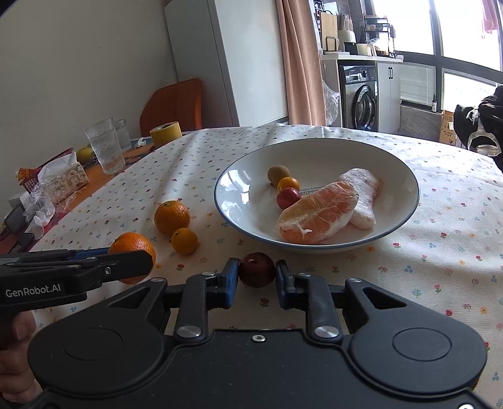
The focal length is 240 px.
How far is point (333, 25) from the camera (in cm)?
122.8
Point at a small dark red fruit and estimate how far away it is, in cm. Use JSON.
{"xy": [257, 270], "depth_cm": 12.4}
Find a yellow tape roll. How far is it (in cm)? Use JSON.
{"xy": [166, 132], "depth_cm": 52.6}
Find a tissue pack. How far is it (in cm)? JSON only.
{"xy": [60, 179], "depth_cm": 40.0}
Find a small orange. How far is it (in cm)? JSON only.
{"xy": [185, 241], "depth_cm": 20.8}
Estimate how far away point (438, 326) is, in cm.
4.7
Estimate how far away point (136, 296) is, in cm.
7.7
